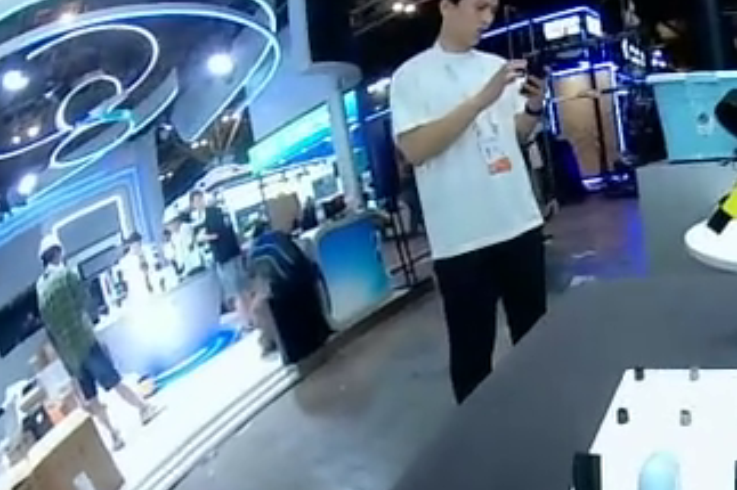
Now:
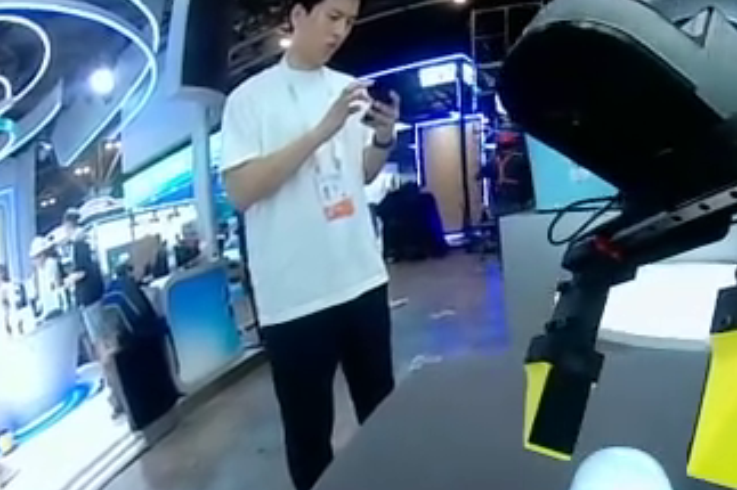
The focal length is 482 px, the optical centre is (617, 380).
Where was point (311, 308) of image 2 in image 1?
[479, 244]
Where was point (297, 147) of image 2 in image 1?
[460, 114]
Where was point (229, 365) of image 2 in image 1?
[379, 304]
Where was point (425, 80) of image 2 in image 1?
[549, 33]
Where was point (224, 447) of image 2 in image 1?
[380, 372]
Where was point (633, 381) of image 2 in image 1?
[733, 292]
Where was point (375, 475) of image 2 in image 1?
[554, 343]
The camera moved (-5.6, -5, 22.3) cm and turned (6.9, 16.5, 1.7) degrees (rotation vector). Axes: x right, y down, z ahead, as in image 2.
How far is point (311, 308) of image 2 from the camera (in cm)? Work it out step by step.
In image 1: (479, 244)
Lens distortion: too large to triangulate
Depth ≈ 90.0 cm
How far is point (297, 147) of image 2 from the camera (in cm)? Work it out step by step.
In image 1: (460, 114)
Lens distortion: too large to triangulate
Depth ≈ 72.0 cm
